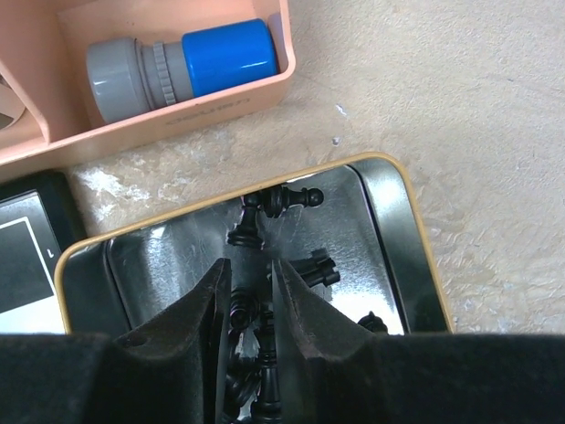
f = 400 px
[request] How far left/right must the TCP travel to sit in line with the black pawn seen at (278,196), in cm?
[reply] 1.1 centimetres right
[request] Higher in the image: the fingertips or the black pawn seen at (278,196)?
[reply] the black pawn seen at (278,196)
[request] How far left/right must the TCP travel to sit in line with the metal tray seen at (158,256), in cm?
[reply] 4.0 centimetres left
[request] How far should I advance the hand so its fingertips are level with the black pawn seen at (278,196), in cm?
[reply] 2.4 centimetres
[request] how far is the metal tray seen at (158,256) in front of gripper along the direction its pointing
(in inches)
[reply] 0.5 inches
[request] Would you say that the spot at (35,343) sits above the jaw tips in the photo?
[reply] no
